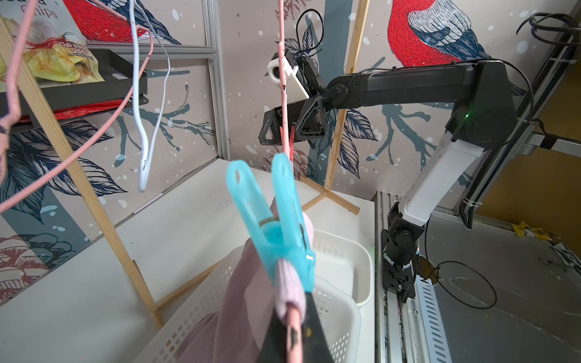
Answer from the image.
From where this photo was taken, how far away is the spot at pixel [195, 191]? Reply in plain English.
The spot at pixel [195, 191] appears at a camera distance of 74.8 cm.
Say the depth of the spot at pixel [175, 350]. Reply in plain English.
The estimated depth of the spot at pixel [175, 350] from the camera is 30.4 cm.
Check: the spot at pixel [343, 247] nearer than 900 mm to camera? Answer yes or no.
Yes
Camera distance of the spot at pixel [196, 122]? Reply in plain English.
From the viewpoint of this photo, the spot at pixel [196, 122] is 86.6 cm away.
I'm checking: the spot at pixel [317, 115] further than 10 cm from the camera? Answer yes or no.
Yes
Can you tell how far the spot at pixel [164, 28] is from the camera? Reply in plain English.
Relative to the camera, the spot at pixel [164, 28] sits at a depth of 62.3 cm.
